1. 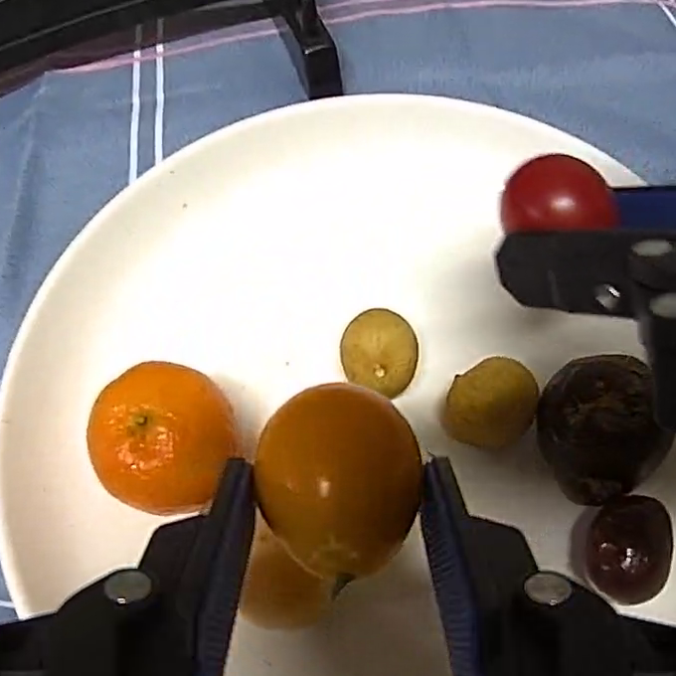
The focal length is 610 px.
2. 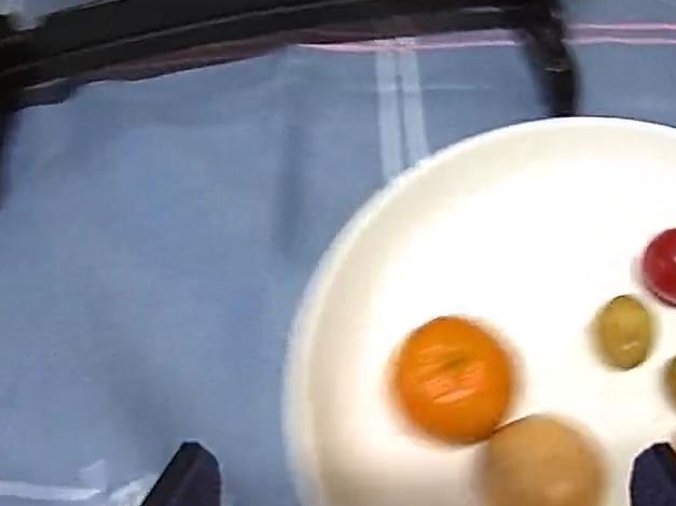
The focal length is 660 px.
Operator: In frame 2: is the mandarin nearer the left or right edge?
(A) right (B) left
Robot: (A) right
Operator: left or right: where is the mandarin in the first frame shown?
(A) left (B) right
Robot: (A) left
